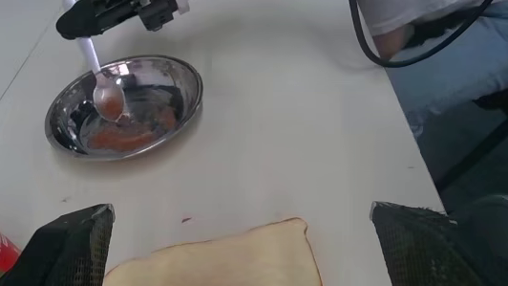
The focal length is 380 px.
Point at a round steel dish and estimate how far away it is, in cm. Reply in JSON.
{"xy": [161, 86], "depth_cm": 35.3}
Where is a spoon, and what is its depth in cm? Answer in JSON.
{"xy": [109, 98], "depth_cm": 33.4}
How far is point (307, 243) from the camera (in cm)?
22.6
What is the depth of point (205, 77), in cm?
36.7
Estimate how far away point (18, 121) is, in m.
0.373
